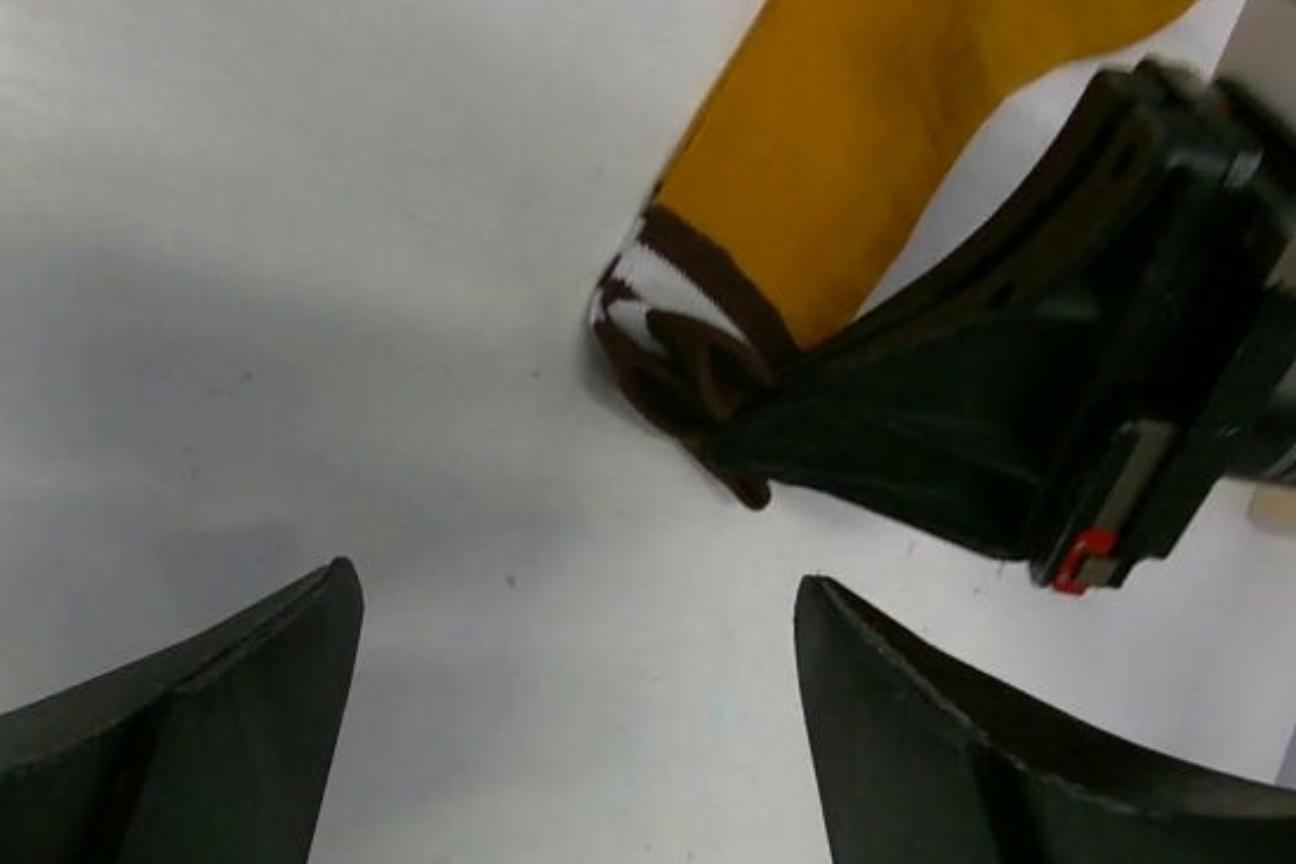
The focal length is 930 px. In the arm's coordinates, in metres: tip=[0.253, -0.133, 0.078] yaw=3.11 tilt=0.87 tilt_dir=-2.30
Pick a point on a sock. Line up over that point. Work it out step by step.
Sock: pixel (906, 22)
Where the gripper would land: (394, 495)
Gap right in the image ≈ 0.151 m
Gap up in the image ≈ 0.115 m
Image right, in the arm's axes = (cos(yaw), sin(yaw)) = (cos(3.11), sin(3.11)) = (-1.000, 0.032)
Image up, in the arm's axes = (-sin(yaw), cos(yaw)) = (-0.032, -1.000)
Move = gap right · image right + gap up · image up = 0.151 · (-1.000, 0.032) + 0.115 · (-0.032, -1.000) = (-0.155, -0.110) m
Target = tip + move = (0.253, -0.133) + (-0.155, -0.110) = (0.098, -0.243) m
Length of the move = √((-0.155)² + (-0.110)²) = 0.190 m
Lined up to begin with (within 0.02 m)? 0.190 ≥ 0.02, so no
